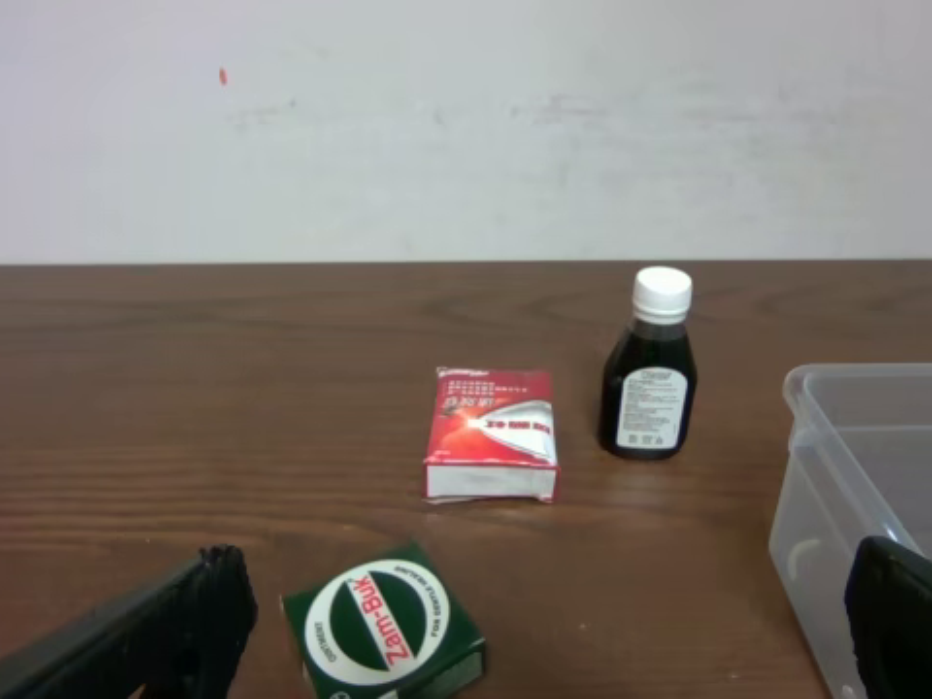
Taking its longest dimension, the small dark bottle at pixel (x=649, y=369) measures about 11.4 cm.
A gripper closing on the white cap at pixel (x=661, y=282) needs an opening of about 2.9 cm.
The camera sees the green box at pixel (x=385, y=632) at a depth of 24.2 cm.
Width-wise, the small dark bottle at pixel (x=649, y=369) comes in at 4.8 cm.
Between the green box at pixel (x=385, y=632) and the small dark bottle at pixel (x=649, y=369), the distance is 18.3 cm.
